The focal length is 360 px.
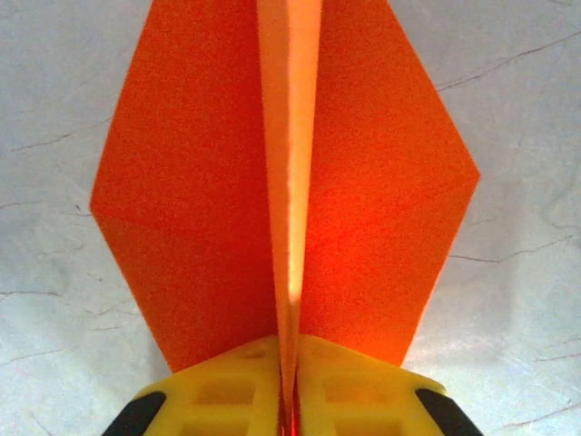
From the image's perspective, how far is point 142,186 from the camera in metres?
0.095

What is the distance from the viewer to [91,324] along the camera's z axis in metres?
0.103

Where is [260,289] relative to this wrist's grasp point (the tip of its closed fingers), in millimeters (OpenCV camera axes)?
(-8, -16, 3)

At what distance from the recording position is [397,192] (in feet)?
0.311

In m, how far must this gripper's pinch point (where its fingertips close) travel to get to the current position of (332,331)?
0.014

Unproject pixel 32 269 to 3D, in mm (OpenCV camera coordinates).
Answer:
(-73, 14, 102)

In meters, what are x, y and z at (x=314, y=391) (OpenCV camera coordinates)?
(0.005, 0.031, 0.064)

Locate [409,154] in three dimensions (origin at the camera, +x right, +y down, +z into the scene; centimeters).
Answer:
(3.3, -1.7, 9.5)

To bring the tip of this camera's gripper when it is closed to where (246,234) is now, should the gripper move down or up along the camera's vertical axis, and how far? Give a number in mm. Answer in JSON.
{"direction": "up", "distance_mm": 31}

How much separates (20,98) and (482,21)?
0.128 metres

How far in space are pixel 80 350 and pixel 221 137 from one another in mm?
75

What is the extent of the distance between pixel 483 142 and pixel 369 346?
6.5 centimetres

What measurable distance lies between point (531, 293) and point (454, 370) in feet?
0.102

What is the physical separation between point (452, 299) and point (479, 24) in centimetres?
7.5

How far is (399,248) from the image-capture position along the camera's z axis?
0.097 m

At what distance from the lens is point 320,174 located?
0.094 meters

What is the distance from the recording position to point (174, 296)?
9.8 cm

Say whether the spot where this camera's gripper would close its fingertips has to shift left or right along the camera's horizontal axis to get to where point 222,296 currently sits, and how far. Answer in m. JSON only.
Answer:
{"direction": "left", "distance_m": 0.018}

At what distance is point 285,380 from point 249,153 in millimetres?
56

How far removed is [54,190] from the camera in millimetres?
100

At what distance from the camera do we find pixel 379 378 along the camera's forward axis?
6.9cm

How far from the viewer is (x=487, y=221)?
9.9 cm
